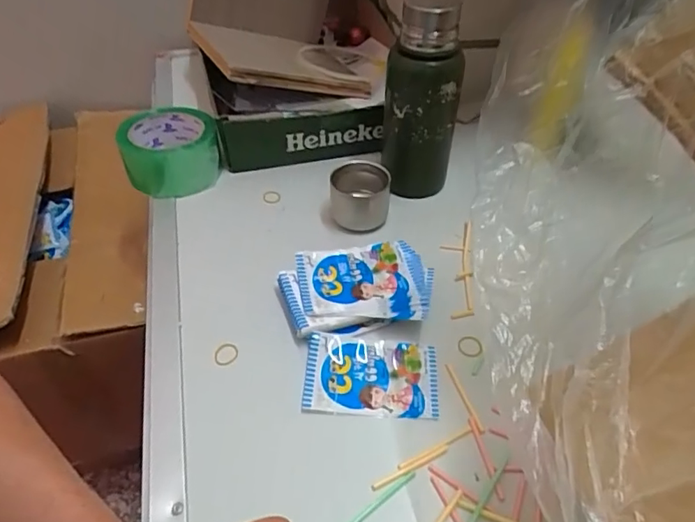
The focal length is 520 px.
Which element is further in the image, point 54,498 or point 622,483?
point 54,498

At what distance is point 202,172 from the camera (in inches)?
22.46

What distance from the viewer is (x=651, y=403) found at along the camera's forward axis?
24.4 centimetres

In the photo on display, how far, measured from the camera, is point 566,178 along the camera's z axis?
285mm

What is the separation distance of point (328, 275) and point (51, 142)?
70.4cm

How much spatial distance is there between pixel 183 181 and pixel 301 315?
0.800 feet

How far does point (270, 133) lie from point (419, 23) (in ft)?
0.668

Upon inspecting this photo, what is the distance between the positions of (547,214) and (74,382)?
57.1 cm

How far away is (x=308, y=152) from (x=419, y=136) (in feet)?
0.482

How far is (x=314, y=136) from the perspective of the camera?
0.585m

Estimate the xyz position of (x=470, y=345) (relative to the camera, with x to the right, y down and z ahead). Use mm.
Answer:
(104, 72, 442)

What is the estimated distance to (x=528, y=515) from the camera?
1.098 ft

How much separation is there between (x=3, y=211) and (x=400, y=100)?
60.2cm

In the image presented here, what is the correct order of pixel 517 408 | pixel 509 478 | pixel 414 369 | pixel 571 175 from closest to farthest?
pixel 517 408 → pixel 571 175 → pixel 509 478 → pixel 414 369

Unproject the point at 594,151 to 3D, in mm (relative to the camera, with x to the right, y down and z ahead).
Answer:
(130, -58, 276)

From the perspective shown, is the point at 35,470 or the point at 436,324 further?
the point at 436,324

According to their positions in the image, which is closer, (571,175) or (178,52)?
(571,175)

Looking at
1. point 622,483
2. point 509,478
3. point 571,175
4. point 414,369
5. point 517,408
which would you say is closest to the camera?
point 622,483

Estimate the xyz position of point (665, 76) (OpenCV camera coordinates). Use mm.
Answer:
(154, -89, 252)

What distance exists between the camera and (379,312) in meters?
0.437

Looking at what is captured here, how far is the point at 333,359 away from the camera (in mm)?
419

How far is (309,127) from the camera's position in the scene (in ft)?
1.894

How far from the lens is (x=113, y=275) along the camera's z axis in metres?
0.699
